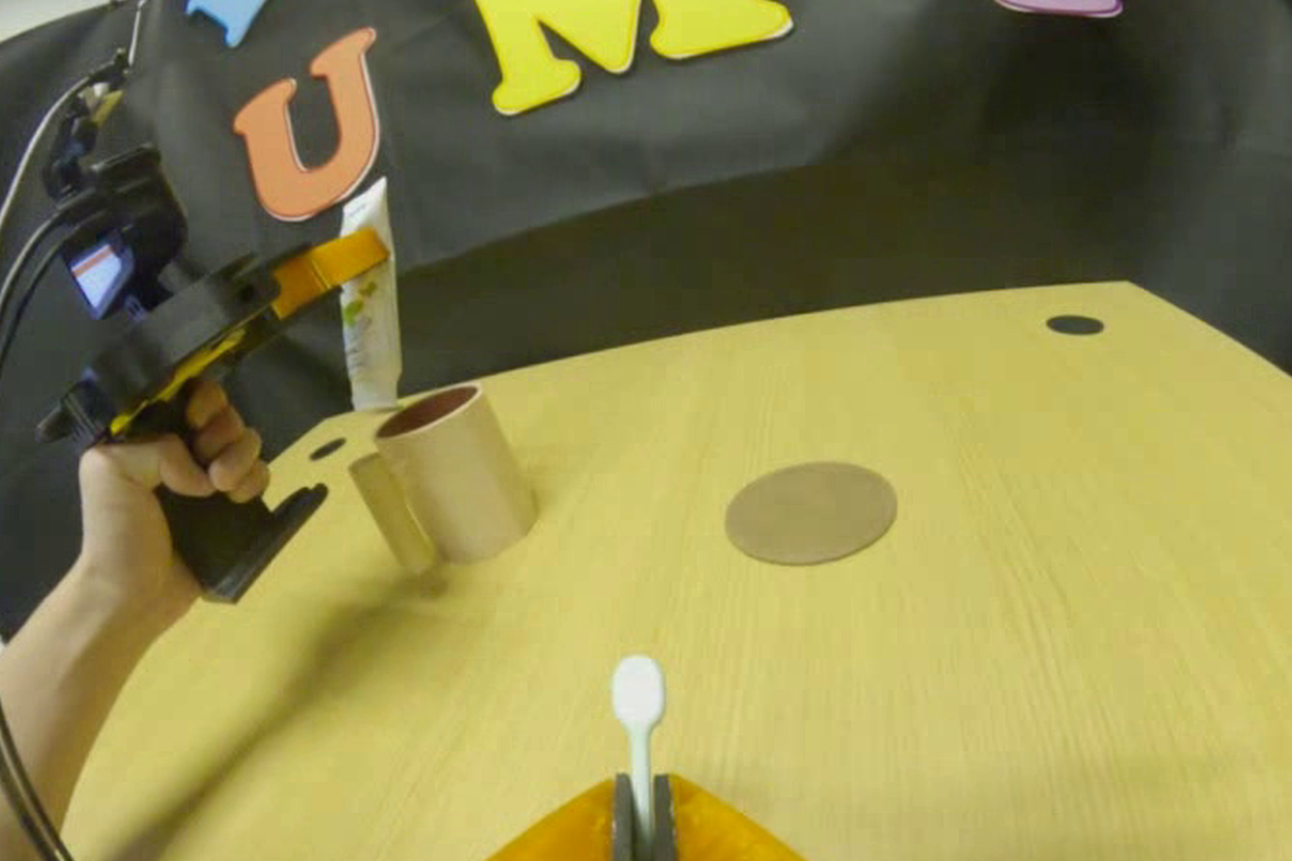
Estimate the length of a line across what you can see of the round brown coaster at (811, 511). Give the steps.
Real span: about 9.8 cm
Opposite edges: (724, 513), (896, 513)
Apparent span = 896 - 724 = 172 px
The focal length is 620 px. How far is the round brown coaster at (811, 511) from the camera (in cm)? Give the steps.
Depth = focal length * real span / apparent span = 620 * 9.8 / 172 = 35.3 cm
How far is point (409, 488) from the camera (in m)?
0.353
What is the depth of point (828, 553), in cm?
30.3
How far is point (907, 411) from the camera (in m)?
0.411
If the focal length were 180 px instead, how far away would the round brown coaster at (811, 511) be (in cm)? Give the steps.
Depth = focal length * real span / apparent span = 180 * 9.8 / 172 = 10.3 cm
